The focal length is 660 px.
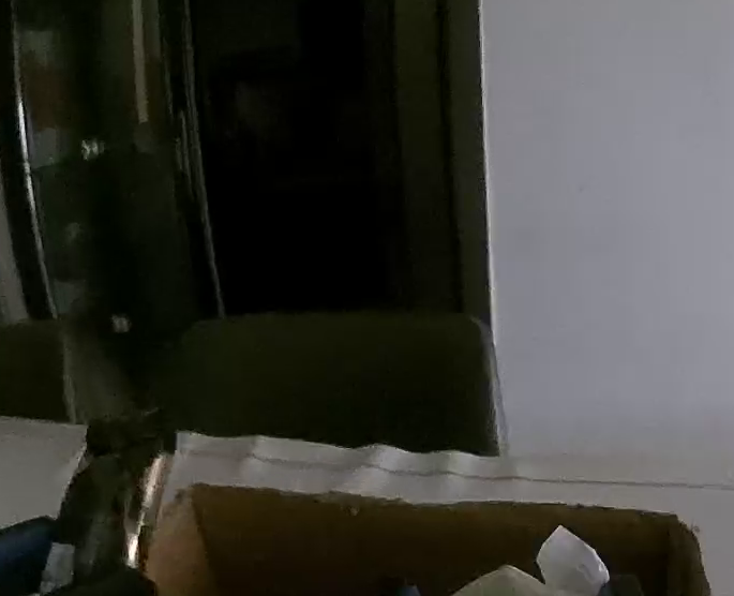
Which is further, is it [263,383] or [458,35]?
[458,35]

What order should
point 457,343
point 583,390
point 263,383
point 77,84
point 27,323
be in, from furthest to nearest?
point 77,84 → point 583,390 → point 27,323 → point 263,383 → point 457,343

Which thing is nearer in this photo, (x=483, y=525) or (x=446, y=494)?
(x=483, y=525)

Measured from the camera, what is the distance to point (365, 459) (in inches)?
23.49

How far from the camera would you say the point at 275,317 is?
28.16 inches

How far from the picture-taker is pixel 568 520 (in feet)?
0.80

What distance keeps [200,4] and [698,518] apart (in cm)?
154.5

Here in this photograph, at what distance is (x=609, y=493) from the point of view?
1.622 feet

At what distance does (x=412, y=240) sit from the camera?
1495 millimetres

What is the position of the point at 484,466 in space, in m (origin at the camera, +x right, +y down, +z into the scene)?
(0.103, 0.149, 0.564)

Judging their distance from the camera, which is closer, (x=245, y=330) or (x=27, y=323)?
(x=245, y=330)

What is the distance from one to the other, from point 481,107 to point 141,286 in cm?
106.9

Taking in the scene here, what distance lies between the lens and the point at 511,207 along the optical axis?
1260mm

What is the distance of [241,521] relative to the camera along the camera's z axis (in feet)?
0.96

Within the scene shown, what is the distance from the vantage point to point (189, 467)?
626mm

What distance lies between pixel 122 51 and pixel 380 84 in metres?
0.72

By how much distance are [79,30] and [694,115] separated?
5.109 feet

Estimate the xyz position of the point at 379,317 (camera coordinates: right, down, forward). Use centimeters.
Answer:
(1.3, 2.0, 67.5)

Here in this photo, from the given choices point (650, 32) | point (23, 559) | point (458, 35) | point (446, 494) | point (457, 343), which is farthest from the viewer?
point (458, 35)

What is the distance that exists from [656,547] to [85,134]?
1.83 meters

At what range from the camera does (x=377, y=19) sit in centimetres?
141.9

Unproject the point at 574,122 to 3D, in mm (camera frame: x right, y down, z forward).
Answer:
(373, -339, 1171)

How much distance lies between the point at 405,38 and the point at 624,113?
1.656 feet
